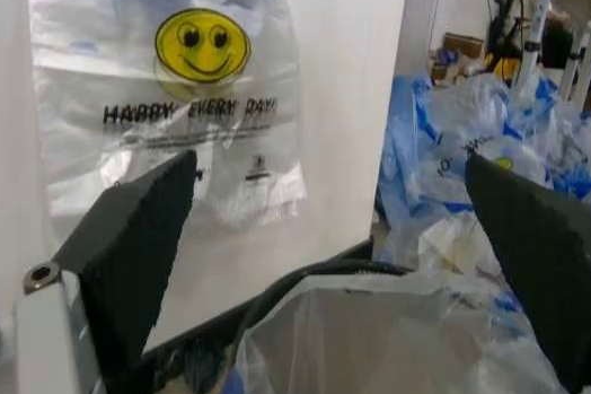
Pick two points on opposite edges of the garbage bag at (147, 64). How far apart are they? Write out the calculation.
Physical span ≈ 30.6 cm
Endpoints: (33, 71), (296, 55)
Apparent span = √((296 − 33)² + (71 − 55)²) = 263 px
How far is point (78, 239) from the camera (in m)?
0.083
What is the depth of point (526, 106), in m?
1.072
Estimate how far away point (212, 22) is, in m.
0.410
